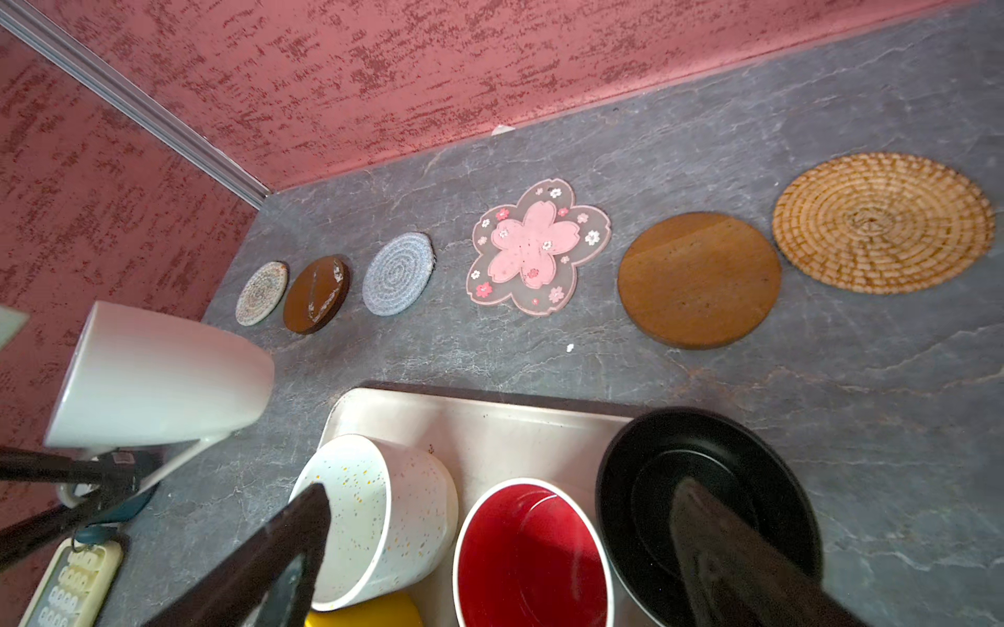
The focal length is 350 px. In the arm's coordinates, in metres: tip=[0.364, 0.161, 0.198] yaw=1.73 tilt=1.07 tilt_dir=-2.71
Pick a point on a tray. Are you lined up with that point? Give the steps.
Tray: pixel (493, 442)
Going straight down, the gripper lands at: (585, 521)
Offset right in the image ≈ -0.089 m
Offset up in the image ≈ 0.057 m
Image right, in the arm's axes = (cos(yaw), sin(yaw)) = (cos(1.73), sin(1.73)) = (-0.159, 0.987)
Image up, in the arm's axes = (-sin(yaw), cos(yaw)) = (-0.987, -0.159)
Move = offset right × image right + offset up × image up = -0.089 × (-0.159, 0.987) + 0.057 × (-0.987, -0.159) = (-0.042, -0.097) m
New position = tip + move = (0.364, 0.161) + (-0.042, -0.097) = (0.322, 0.064) m
Distance to move = √((-0.042)² + (-0.097)²) = 0.106 m
Lined up (within 0.02 m)? 0.106 ≥ 0.02, so no
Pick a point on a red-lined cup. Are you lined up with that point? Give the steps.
Red-lined cup: pixel (531, 567)
Going straight down, the gripper lands at: (585, 521)
Offset right in the image ≈ -0.056 m
Offset up in the image ≈ -0.022 m
Image right, in the arm's axes = (cos(yaw), sin(yaw)) = (cos(1.73), sin(1.73)) = (-0.159, 0.987)
Image up, in the arm's axes = (-sin(yaw), cos(yaw)) = (-0.987, -0.159)
Move = offset right × image right + offset up × image up = -0.056 × (-0.159, 0.987) + (-0.022) × (-0.987, -0.159) = (0.031, -0.052) m
New position = tip + move = (0.364, 0.161) + (0.031, -0.052) = (0.395, 0.109) m
Distance to move = √(0.031² + (-0.052)²) = 0.061 m
Lined up (within 0.02 m)? 0.061 ≥ 0.02, so no
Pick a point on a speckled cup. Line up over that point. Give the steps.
Speckled cup: pixel (388, 486)
Going straight down, the gripper lands at: (585, 521)
Offset right in the image ≈ -0.115 m
Offset up in the image ≈ 0.017 m
Image right, in the arm's axes = (cos(yaw), sin(yaw)) = (cos(1.73), sin(1.73)) = (-0.159, 0.987)
Image up, in the arm's axes = (-sin(yaw), cos(yaw)) = (-0.987, -0.159)
Move = offset right × image right + offset up × image up = -0.115 × (-0.159, 0.987) + 0.017 × (-0.987, -0.159) = (0.002, -0.116) m
New position = tip + move = (0.364, 0.161) + (0.002, -0.116) = (0.366, 0.045) m
Distance to move = √(0.002² + (-0.116)²) = 0.116 m
Lined up already (within 0.02 m)? 0.116 ≥ 0.02, so no
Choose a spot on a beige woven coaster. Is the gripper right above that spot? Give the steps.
Beige woven coaster: pixel (883, 223)
Going straight down, the gripper lands at: (585, 521)
Offset right in the image ≈ 0.206 m
Offset up in the image ≈ 0.164 m
Image right, in the arm's axes = (cos(yaw), sin(yaw)) = (cos(1.73), sin(1.73)) = (-0.159, 0.987)
Image up, in the arm's axes = (-sin(yaw), cos(yaw)) = (-0.987, -0.159)
Move = offset right × image right + offset up × image up = 0.206 × (-0.159, 0.987) + 0.164 × (-0.987, -0.159) = (-0.195, 0.177) m
New position = tip + move = (0.364, 0.161) + (-0.195, 0.177) = (0.169, 0.338) m
Distance to move = √((-0.195)² + 0.177²) = 0.263 m
Lined up (within 0.02 m)? 0.263 ≥ 0.02, so no
